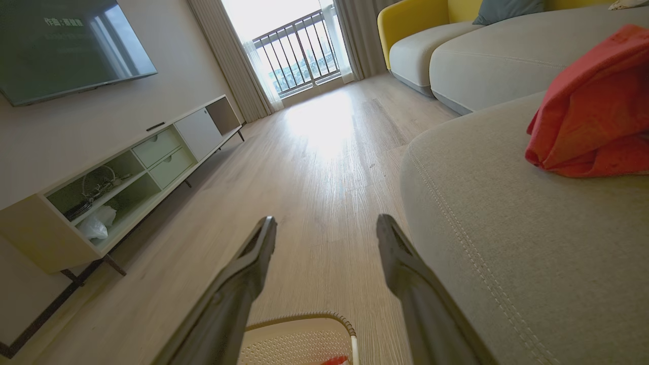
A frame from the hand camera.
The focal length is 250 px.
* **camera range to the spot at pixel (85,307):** 108 centimeters
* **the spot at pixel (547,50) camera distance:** 65 centimeters
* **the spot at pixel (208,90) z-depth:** 280 centimeters
